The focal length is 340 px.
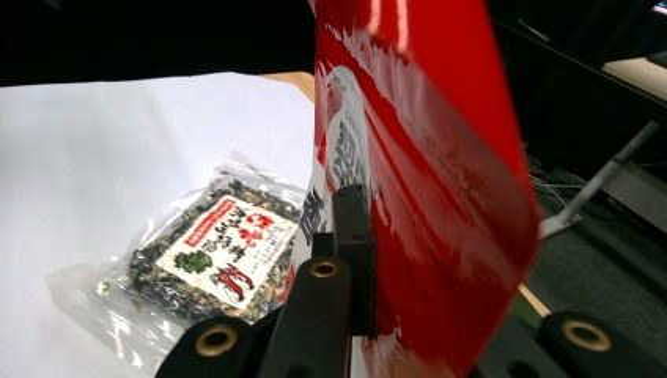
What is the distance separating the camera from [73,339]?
0.286 meters

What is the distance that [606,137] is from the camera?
5.445ft

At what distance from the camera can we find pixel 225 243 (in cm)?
36.2

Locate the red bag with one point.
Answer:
(441, 196)

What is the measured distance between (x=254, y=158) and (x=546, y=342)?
46.8cm

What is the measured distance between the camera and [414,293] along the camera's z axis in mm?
66

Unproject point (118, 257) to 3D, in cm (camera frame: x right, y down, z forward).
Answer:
(-21.9, 7.0, 34.6)

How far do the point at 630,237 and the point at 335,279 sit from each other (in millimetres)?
2095

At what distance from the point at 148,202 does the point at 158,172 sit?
5.3 centimetres

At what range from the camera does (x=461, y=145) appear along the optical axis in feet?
0.157

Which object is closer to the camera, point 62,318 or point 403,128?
point 403,128

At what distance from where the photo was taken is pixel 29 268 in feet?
1.058

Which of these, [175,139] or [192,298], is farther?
[175,139]

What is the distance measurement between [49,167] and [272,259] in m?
0.304

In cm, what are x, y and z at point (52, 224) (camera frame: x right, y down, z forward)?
(-29.7, 3.7, 36.0)

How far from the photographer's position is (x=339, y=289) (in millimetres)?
67

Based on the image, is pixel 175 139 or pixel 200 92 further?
pixel 200 92

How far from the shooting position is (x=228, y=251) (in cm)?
35.7
